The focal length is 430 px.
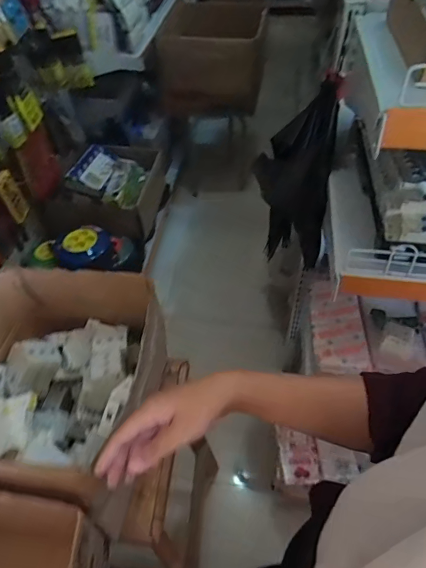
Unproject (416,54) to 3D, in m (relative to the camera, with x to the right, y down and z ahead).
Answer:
(0.331, -0.373, 0.686)

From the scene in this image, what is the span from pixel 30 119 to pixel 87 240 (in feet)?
1.495

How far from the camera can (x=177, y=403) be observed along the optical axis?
39.6cm

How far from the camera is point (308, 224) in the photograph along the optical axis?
90.2 cm

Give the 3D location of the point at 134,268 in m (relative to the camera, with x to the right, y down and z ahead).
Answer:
(-0.339, -0.068, 1.831)

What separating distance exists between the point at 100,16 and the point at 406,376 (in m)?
1.762

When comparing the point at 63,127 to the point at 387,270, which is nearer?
the point at 387,270

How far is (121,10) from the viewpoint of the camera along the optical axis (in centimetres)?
167.2

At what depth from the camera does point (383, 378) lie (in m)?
0.436

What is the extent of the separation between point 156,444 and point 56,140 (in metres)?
1.520

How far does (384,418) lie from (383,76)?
0.596m

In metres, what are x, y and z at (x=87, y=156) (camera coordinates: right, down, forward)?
(-0.528, -0.538, 1.766)

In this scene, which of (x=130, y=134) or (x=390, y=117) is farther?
(x=130, y=134)

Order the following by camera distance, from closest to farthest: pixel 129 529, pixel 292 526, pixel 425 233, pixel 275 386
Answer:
pixel 275 386 → pixel 425 233 → pixel 129 529 → pixel 292 526

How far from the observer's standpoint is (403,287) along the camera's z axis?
0.632 metres

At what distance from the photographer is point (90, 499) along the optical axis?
51.8 centimetres

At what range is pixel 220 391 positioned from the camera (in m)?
0.401

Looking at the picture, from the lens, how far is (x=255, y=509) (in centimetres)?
133.9

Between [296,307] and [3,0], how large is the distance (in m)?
1.155

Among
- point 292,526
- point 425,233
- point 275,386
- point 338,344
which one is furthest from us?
point 292,526

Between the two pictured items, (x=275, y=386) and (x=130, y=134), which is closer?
(x=275, y=386)

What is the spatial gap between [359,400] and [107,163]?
5.298 ft

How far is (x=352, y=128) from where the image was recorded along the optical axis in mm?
786
